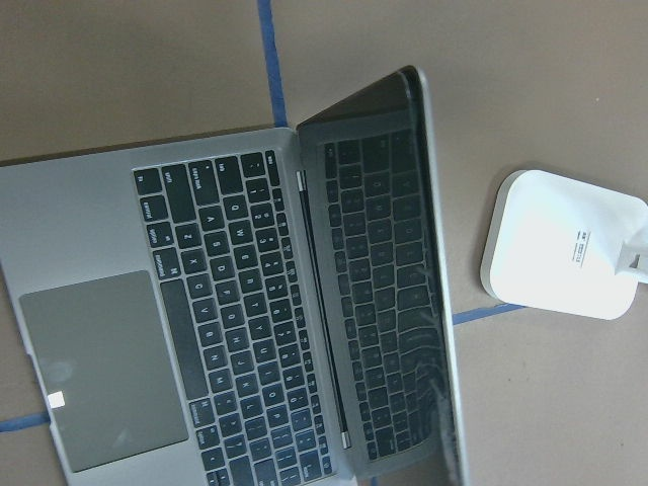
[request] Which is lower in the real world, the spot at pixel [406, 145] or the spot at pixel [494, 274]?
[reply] The spot at pixel [494, 274]
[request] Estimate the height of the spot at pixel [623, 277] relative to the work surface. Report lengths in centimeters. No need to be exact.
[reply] 2 centimetres
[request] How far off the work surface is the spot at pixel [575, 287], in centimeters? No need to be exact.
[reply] 2 centimetres
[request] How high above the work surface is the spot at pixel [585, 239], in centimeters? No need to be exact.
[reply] 2 centimetres
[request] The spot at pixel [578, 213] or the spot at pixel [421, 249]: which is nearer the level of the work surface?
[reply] The spot at pixel [578, 213]
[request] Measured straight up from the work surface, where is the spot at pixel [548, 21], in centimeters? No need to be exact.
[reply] 0 centimetres
